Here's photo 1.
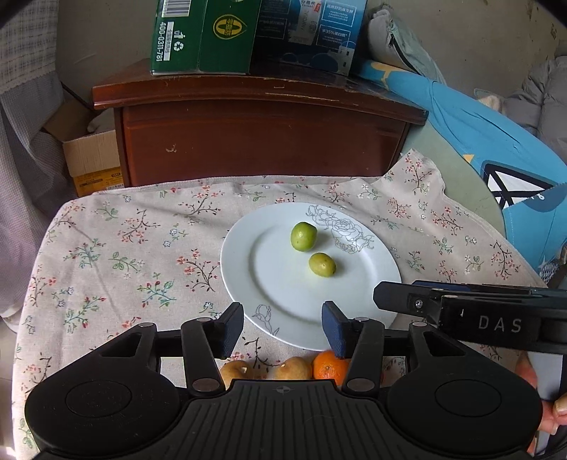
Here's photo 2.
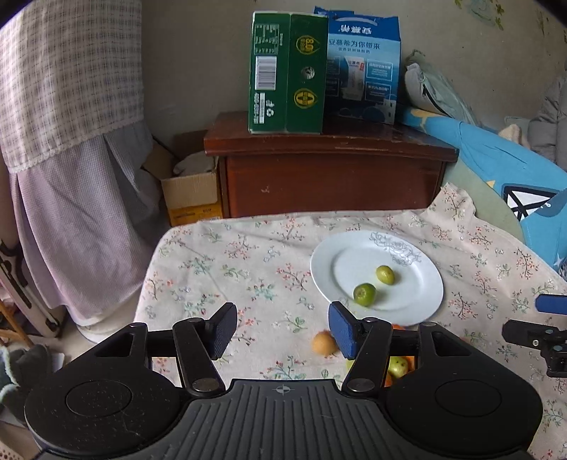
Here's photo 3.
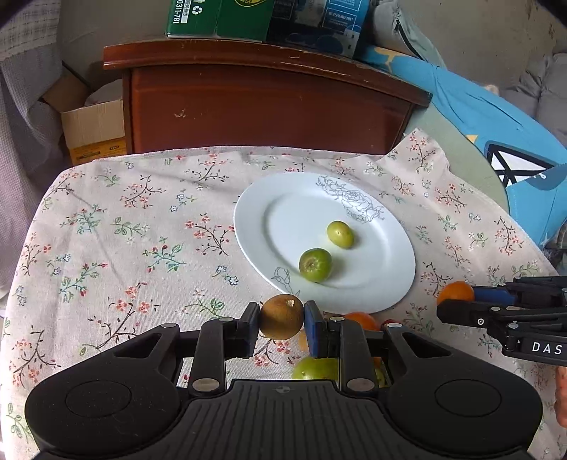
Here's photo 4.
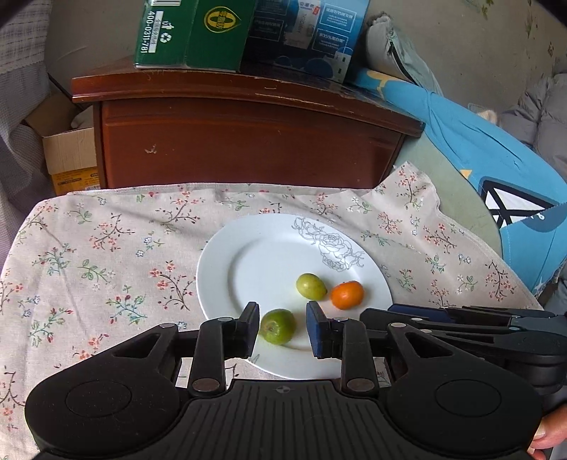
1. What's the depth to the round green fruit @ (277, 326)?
Judging by eye, the round green fruit @ (277, 326) is 0.196 metres from the camera.
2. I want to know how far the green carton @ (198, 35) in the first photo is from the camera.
The green carton @ (198, 35) in the first photo appears at a camera distance of 0.204 metres.
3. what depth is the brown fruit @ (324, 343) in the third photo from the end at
The z-distance from the camera to the brown fruit @ (324, 343) in the third photo from the end is 0.262 metres.
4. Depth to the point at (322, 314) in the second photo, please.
The distance from the camera to the point at (322, 314) in the second photo is 0.319 metres.
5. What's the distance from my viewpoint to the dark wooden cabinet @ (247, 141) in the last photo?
Along the camera's viewing axis, the dark wooden cabinet @ (247, 141) in the last photo is 0.309 metres out.
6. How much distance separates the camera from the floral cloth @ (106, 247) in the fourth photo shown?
The floral cloth @ (106, 247) in the fourth photo shown lies at roughly 0.238 metres from the camera.
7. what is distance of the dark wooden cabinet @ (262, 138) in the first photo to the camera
The dark wooden cabinet @ (262, 138) in the first photo sits 0.335 metres from the camera.
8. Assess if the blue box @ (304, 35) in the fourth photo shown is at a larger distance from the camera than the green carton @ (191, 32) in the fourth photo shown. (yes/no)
yes
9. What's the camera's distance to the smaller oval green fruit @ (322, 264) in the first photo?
The smaller oval green fruit @ (322, 264) in the first photo lies at roughly 0.273 metres from the camera.
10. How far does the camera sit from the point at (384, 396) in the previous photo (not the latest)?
The depth of the point at (384, 396) in the previous photo (not the latest) is 0.055 metres.
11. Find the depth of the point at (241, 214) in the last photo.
The distance from the camera to the point at (241, 214) in the last photo comes out to 0.317 metres.
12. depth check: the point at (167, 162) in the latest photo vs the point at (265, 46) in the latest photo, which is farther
Out of the point at (167, 162) in the latest photo and the point at (265, 46) in the latest photo, the one further from the camera is the point at (265, 46) in the latest photo.
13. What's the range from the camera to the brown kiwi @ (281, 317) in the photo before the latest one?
The distance from the camera to the brown kiwi @ (281, 317) in the photo before the latest one comes out to 0.148 metres.
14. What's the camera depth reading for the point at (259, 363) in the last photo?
The point at (259, 363) in the last photo has a depth from the camera of 0.186 metres.
